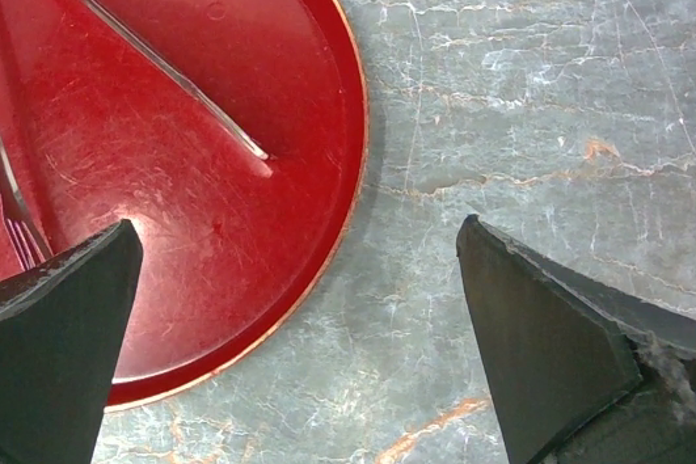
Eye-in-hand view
gap fingertips the red tray located at (123, 154): 0.201 meters
